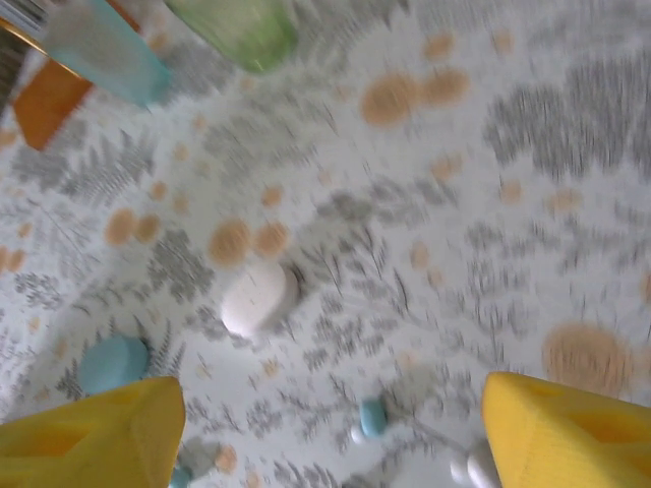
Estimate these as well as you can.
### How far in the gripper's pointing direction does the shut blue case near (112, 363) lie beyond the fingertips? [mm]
178mm more.

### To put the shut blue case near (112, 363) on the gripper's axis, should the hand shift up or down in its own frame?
Move the gripper down.

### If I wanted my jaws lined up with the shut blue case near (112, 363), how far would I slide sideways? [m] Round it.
Looks like 0.17m left.

